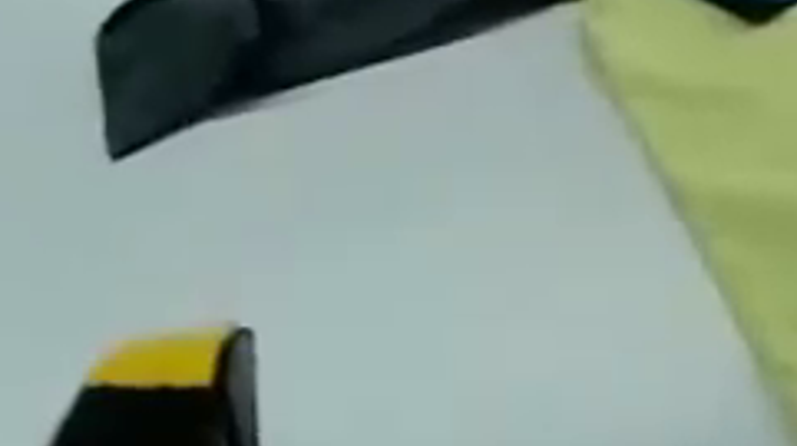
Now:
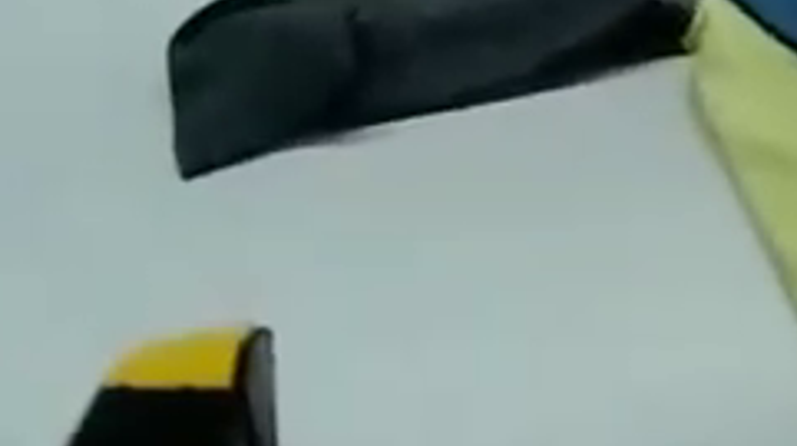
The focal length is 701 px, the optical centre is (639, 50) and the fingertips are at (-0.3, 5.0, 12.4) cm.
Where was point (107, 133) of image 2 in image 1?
[42, 124]
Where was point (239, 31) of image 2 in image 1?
[162, 16]
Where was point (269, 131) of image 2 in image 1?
[188, 106]
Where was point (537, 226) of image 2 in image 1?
[434, 169]
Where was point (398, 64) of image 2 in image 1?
[302, 31]
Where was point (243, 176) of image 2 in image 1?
[168, 151]
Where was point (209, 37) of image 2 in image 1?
[135, 25]
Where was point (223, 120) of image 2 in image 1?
[147, 100]
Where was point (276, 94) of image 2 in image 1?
[193, 70]
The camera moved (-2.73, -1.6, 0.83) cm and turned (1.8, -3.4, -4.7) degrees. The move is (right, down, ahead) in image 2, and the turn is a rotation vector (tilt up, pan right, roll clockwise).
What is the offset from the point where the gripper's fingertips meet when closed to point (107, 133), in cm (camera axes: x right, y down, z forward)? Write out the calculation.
In image 1: (42, 124)
Lens distortion: too large to triangulate
Depth ≈ 23.8 cm
Right of the camera ≈ -23.2 cm
Down from the camera ≈ 3.6 cm
From the fingertips = (right, down, depth) - fingertips = (-23.2, 3.6, 23.8) - (-0.3, 5.0, 12.4) = (-22.9, -1.4, 11.4) cm
Would closing now pinch that exact spot? no
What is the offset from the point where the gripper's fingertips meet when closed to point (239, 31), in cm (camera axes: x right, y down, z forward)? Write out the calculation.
In image 1: (162, 16)
Lens distortion: too large to triangulate
Depth ≈ 27.0 cm
Right of the camera ≈ -17.5 cm
Down from the camera ≈ -0.8 cm
From the fingertips = (right, down, depth) - fingertips = (-17.5, -0.8, 27.0) - (-0.3, 5.0, 12.4) = (-17.2, -5.8, 14.6) cm
Would closing now pinch that exact spot? no
